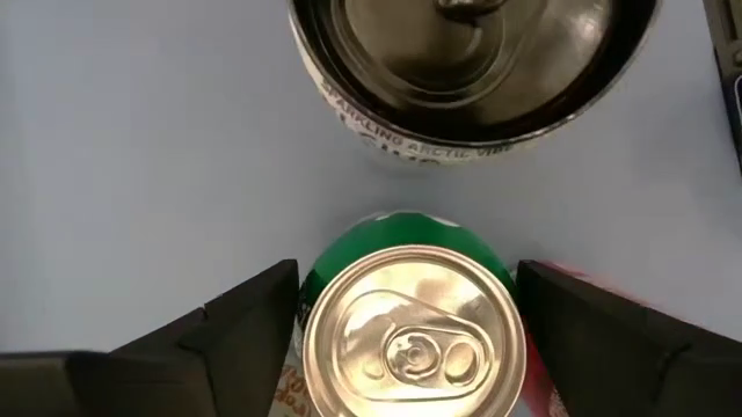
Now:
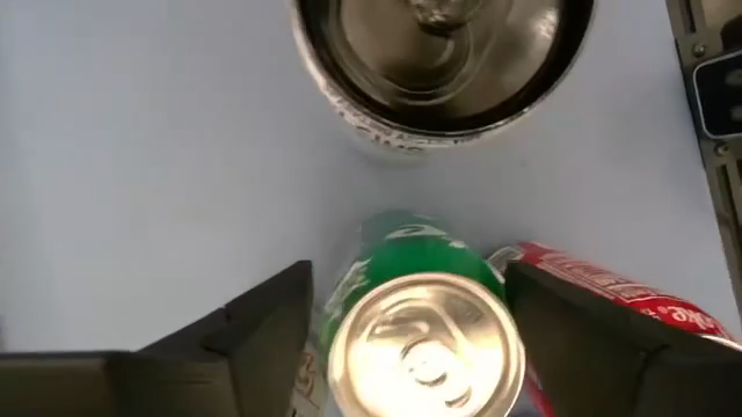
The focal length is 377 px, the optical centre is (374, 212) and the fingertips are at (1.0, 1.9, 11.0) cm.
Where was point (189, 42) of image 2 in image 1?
[187, 42]
